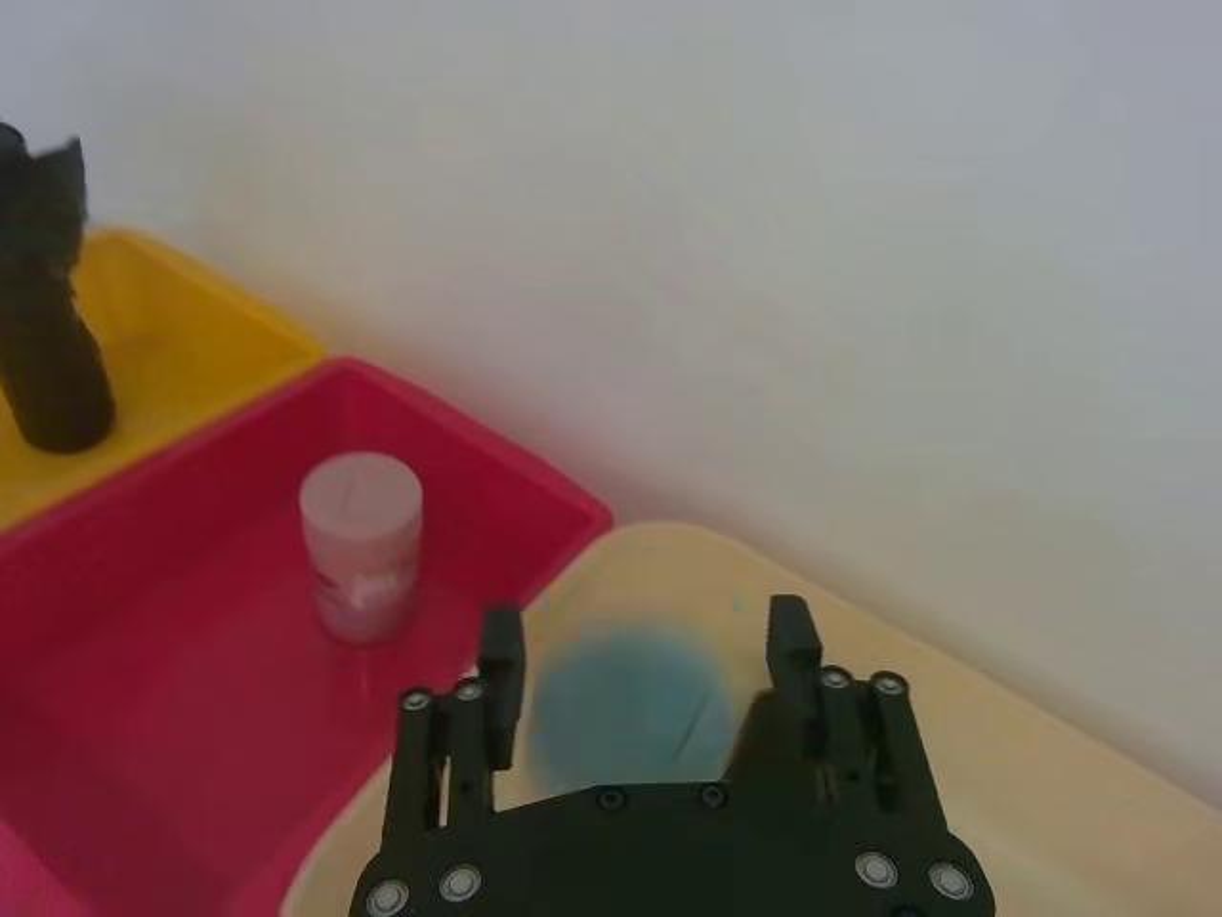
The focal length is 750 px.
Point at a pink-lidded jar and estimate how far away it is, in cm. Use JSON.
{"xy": [363, 497], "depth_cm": 32.5}
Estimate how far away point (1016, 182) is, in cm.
25.2
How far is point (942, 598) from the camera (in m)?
0.35
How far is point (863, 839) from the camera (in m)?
0.11
